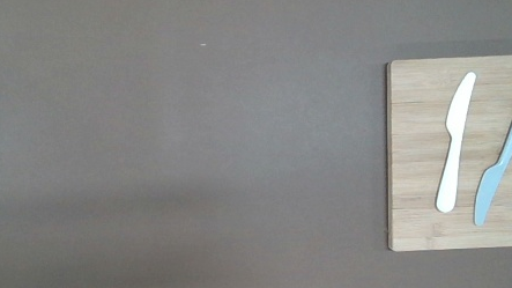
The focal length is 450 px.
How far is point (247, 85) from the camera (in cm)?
56.1
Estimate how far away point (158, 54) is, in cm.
55.6
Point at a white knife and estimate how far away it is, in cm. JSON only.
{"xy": [460, 103], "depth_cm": 55.0}
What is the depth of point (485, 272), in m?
0.587
